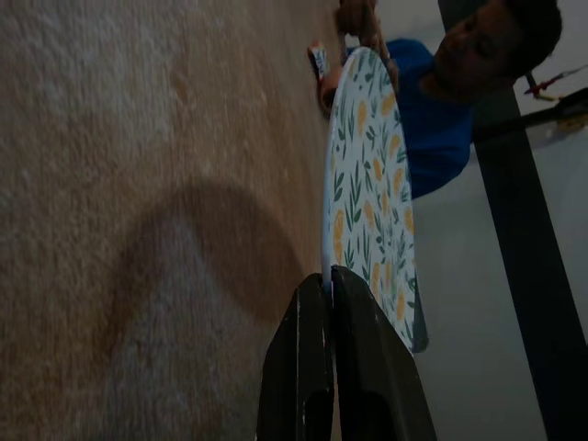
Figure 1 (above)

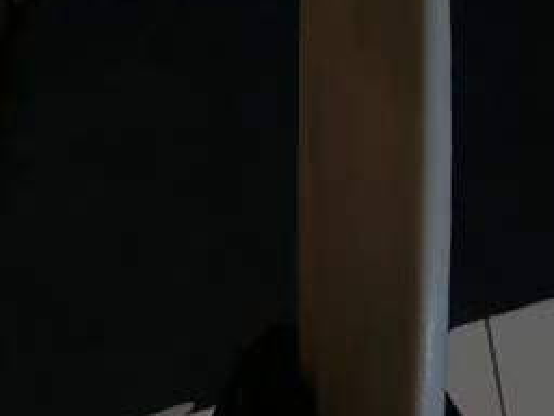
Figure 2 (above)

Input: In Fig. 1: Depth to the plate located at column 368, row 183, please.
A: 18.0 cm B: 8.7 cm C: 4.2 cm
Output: A
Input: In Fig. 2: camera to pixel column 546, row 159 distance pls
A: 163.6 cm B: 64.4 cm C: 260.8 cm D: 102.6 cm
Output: B
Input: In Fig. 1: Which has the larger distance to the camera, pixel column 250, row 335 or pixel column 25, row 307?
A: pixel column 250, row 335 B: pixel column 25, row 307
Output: A
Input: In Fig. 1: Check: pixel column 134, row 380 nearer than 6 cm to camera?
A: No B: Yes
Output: A
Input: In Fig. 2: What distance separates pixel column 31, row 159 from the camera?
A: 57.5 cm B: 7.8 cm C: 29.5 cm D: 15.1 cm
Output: A
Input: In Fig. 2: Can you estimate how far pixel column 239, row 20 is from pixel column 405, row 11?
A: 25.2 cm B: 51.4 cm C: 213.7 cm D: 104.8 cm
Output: B
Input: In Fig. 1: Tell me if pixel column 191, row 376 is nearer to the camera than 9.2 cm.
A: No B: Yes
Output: A
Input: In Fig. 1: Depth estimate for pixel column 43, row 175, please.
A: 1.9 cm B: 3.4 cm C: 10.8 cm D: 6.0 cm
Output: C
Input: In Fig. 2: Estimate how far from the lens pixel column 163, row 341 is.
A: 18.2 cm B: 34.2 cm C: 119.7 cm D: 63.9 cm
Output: D
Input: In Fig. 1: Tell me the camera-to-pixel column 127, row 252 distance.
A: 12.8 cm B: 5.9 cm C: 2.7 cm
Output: A
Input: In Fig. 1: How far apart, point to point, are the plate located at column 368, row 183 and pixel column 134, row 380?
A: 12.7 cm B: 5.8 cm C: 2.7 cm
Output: A
